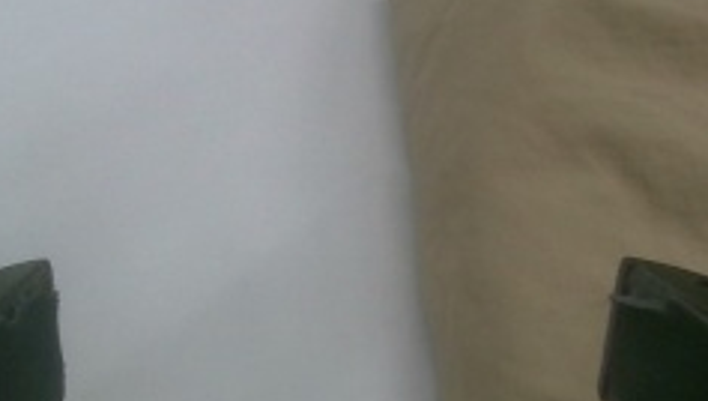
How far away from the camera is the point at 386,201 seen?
232 mm

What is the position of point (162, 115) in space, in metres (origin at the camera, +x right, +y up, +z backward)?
(-0.069, 0.030, -0.228)

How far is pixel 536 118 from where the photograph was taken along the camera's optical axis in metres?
0.222

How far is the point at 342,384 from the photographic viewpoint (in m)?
0.185

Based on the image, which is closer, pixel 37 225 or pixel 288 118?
pixel 37 225

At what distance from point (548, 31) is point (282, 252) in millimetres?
118

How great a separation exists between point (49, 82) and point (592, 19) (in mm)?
190

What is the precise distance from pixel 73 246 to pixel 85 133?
0.046m

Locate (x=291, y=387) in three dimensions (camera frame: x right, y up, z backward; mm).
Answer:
(-18, -53, -180)

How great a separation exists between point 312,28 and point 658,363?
0.727 ft

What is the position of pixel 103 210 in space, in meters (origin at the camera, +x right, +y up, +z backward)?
(-0.079, -0.003, -0.198)

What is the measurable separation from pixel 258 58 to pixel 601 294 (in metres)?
0.153

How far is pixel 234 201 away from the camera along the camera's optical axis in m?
0.214

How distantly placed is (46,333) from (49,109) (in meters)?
0.157

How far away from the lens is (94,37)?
9.54 inches

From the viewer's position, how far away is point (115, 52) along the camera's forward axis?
240 millimetres

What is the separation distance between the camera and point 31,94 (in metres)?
0.217

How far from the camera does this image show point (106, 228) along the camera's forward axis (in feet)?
0.636

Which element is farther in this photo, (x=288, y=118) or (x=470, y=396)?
(x=288, y=118)

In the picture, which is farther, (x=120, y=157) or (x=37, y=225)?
(x=120, y=157)

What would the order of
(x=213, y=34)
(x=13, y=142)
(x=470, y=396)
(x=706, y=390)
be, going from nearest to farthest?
(x=706, y=390) → (x=470, y=396) → (x=13, y=142) → (x=213, y=34)

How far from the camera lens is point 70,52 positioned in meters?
0.234

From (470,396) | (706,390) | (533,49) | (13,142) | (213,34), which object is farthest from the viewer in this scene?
(213,34)
